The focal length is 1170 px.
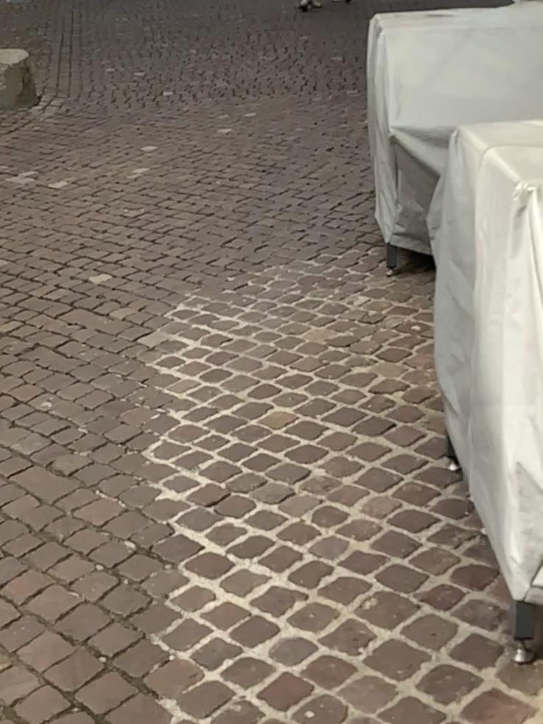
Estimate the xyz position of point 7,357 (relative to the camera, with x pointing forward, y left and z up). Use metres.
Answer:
(4.13, 0.94, 0.02)

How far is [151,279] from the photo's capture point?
4742mm

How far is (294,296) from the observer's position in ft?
14.5

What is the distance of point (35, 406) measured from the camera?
3708mm

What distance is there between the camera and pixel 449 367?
276 centimetres

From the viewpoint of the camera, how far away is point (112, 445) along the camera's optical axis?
3.40m

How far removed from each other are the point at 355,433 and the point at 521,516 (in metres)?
1.11

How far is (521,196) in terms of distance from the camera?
7.02 feet

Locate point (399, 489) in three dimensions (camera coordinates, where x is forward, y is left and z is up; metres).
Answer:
(3.02, -0.33, -0.32)

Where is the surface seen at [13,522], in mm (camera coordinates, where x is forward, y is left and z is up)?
(3034, 671, -417)

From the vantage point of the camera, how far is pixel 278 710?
2261 millimetres

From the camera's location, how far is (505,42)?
4426mm

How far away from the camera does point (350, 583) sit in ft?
8.66
